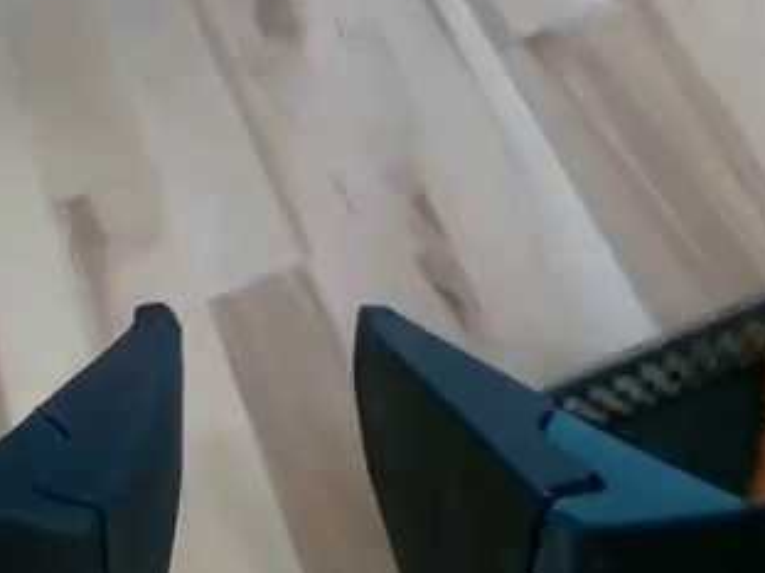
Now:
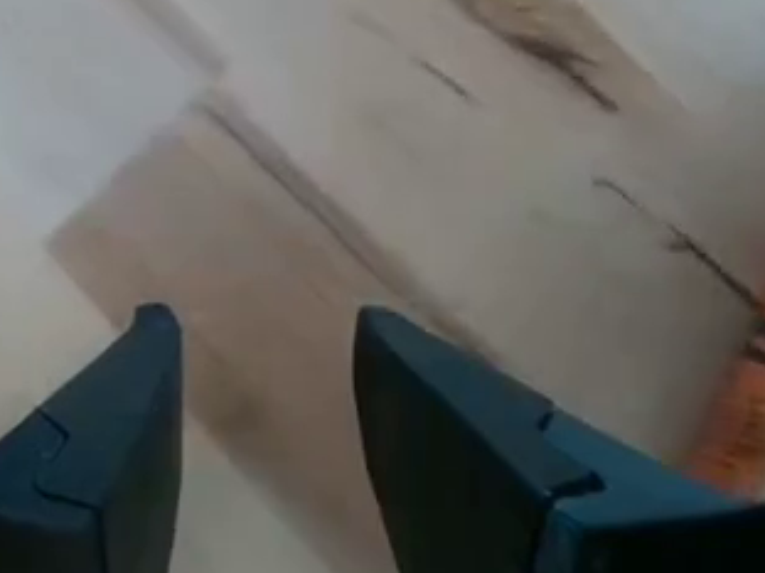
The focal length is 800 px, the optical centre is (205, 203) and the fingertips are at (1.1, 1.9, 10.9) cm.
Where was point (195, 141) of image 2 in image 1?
[290, 284]
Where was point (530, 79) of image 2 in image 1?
[438, 306]
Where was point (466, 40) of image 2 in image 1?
[416, 281]
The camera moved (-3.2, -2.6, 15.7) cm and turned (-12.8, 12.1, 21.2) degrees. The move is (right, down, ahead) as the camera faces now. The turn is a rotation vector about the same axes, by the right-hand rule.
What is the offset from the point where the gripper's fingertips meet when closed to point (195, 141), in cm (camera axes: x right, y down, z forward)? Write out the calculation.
Same point in image 1: (290, 284)
Lens distortion: small
With the camera's turn undone = (290, 284) rotated by (12.8, -12.1, -21.2) degrees = (114, 103)
Shift in x = 114 - 195 = -81 px
Pixels from centre = 114 - 205 = -91 px
Depth = (focal length × move right - pixels from centre × move ahead) / shift = (800 × (-3.2) - (-91) × 15.7) / (-81) = (-2560 - (-1428.7)) / (-81) = -1131.3 / (-81) = 14.0 cm
Right of the camera = (x - centre x) × depth / focal length = (195 - 205) × 14.0 / 800 = -0.2 cm
Down from the camera = (y - centre y) × depth / focal length = (141 - 203) × 14.0 / 800 = -1.1 cm
From the fingertips = (right, down, depth) - fingertips = (-0.2, -1.1, 14.0) - (1.1, 1.9, 10.9) = (-1.3, -3.0, 3.1) cm
Between the fingers? no
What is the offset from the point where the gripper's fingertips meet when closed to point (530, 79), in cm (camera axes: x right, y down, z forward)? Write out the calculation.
Same point in image 1: (438, 306)
Lens distortion: small
With the camera's turn undone = (438, 306) rotated by (12.8, -12.1, -21.2) degrees = (255, 71)
Shift in x = 255 - 530 = -275 px
Pixels from centre = 255 - 205 = 50 px
Depth = (focal length × move right - pixels from centre × move ahead) / shift = (800 × (-3.2) - 50 × 15.7) / (-275) = (-2560 - 785) / (-275) = -3345 / (-275) = 12.2 cm
Right of the camera = (x - centre x) × depth / focal length = (530 - 205) × 12.2 / 800 = 5.0 cm
Down from the camera = (y - centre y) × depth / focal length = (79 - 203) × 12.2 / 800 = -1.9 cm
From the fingertips = (right, down, depth) - fingertips = (5.0, -1.9, 12.2) - (1.1, 1.9, 10.9) = (3.9, -3.8, 1.3) cm
Between the fingers? no
